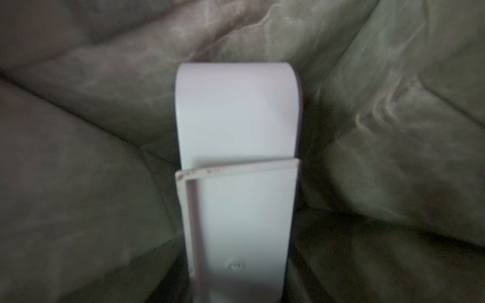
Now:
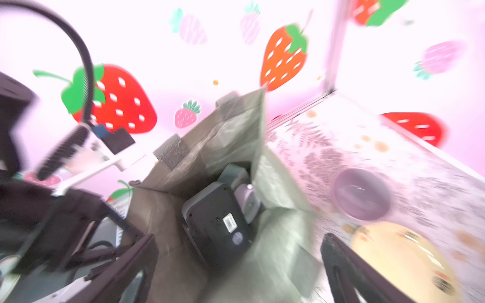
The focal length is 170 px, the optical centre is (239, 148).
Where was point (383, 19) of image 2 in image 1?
out of view
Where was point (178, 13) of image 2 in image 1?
out of view
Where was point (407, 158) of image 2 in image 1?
out of view
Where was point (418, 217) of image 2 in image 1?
out of view
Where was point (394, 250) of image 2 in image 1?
out of view
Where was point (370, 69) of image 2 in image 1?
out of view
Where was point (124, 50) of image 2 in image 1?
out of view
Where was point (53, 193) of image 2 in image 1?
moved
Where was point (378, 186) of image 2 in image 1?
out of view
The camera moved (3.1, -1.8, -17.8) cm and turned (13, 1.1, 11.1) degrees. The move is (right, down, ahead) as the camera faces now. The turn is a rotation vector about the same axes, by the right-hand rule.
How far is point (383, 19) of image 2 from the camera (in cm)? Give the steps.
In image 1: out of view, so can't triangulate
Depth by eye: about 42.2 cm
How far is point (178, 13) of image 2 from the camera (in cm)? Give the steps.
In image 1: out of view, so can't triangulate
Depth by eye: about 35.1 cm
